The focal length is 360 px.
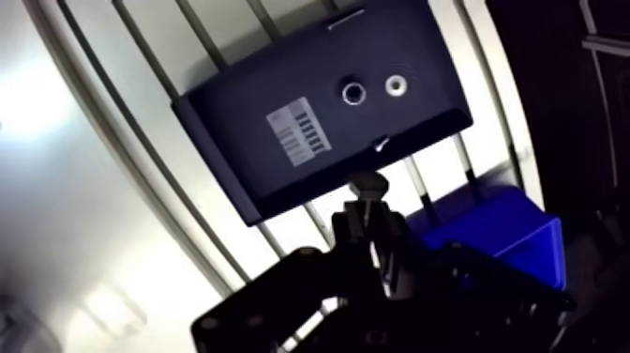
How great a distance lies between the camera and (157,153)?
0.317m

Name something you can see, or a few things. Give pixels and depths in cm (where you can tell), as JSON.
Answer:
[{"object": "dark ring", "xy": [353, 92]}, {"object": "bolt", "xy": [367, 181], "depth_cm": 17.0}, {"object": "white barcode label", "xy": [298, 131], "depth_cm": 29.5}, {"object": "pale washer", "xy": [396, 85], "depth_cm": 27.8}, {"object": "black tray", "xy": [235, 113], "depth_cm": 28.9}]

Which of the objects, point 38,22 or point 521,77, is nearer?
point 38,22

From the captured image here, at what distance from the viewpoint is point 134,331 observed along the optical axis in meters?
0.397

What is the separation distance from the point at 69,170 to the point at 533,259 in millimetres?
492

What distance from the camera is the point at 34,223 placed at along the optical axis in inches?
13.10

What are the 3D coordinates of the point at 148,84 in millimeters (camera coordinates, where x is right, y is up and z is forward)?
(-133, 83, 285)

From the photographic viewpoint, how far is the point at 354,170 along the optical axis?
0.292 metres

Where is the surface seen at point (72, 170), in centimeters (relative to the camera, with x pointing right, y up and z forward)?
(-22.7, 1.0, 30.6)

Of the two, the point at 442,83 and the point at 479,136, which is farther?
the point at 479,136

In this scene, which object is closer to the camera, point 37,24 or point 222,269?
point 37,24

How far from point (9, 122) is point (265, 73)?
28.0 cm

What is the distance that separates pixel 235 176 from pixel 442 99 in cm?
18.2

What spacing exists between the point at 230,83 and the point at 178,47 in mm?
55

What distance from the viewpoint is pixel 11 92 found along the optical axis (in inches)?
10.63

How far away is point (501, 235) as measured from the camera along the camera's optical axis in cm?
27.5

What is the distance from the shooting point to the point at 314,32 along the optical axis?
0.261 m

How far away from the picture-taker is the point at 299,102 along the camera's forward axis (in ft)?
0.934
